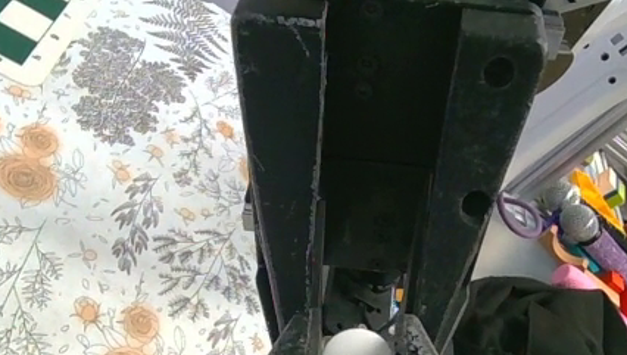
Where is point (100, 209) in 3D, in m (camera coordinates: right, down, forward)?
(-0.168, 0.027, 0.518)

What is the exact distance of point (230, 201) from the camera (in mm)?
601

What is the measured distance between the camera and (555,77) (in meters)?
0.291

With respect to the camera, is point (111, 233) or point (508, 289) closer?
point (111, 233)

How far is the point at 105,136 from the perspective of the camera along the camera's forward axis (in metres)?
0.569

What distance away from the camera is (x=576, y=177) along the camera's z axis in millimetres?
1069

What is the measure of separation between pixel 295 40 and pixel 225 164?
19.28 inches

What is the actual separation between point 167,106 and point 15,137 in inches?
6.03

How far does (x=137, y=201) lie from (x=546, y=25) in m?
0.439

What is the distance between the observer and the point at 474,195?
6.19 inches

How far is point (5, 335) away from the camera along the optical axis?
0.415 meters

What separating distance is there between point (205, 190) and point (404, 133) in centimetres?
43.6

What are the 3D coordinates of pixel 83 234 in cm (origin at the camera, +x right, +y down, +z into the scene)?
(-17.4, 4.5, 49.4)

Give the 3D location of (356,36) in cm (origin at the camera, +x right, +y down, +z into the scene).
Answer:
(1.1, -3.4, 15.9)

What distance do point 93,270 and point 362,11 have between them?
38.4 cm

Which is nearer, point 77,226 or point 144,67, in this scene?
point 77,226

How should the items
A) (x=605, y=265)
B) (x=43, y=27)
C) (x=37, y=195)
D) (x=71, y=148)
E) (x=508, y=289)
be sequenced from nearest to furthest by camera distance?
(x=37, y=195) → (x=71, y=148) → (x=43, y=27) → (x=508, y=289) → (x=605, y=265)

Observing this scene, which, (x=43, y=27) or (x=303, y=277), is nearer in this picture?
(x=303, y=277)

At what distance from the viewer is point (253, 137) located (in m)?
0.159

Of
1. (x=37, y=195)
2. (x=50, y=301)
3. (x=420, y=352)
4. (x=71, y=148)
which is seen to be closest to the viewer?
(x=420, y=352)

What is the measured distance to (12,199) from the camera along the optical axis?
18.94 inches

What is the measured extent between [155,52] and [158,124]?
0.333 feet

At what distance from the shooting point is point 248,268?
1.840 feet
